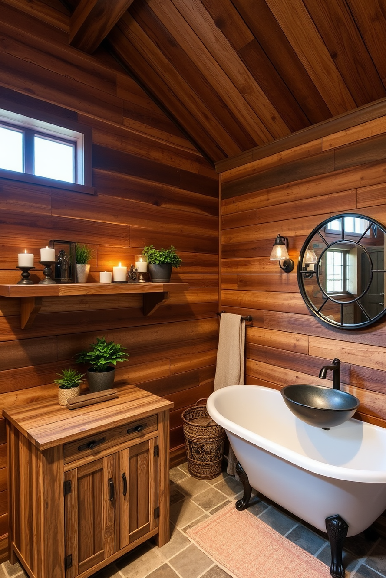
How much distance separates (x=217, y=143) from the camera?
9.12ft

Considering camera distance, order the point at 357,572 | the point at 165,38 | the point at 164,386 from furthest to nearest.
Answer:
1. the point at 164,386
2. the point at 165,38
3. the point at 357,572

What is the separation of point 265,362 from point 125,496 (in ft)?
4.64

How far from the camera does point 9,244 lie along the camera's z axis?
1.85 meters

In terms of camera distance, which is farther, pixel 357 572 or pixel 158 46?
pixel 158 46

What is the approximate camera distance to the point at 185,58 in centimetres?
220

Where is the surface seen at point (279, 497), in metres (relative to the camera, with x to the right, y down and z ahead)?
(0.49, 1.19, 1.88)

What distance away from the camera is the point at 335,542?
1.64 m

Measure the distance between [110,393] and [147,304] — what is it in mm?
699

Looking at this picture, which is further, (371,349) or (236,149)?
(236,149)

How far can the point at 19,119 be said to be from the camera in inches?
75.9

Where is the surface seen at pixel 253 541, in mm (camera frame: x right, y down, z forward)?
(347, 1455, 1891)

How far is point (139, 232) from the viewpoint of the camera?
96.4 inches

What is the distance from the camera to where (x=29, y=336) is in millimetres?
1918

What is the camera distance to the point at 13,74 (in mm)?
1872

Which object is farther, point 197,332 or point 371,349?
point 197,332

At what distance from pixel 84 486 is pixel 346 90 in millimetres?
2548

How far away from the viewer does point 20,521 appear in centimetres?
169

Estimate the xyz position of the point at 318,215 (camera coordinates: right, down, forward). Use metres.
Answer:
(0.86, -0.50, 2.30)

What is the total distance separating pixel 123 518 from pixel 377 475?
1.25m

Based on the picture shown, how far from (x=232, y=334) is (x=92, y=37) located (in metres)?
2.22

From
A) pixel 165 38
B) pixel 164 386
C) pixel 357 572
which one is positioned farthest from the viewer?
pixel 164 386

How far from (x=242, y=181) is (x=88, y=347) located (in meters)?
1.80
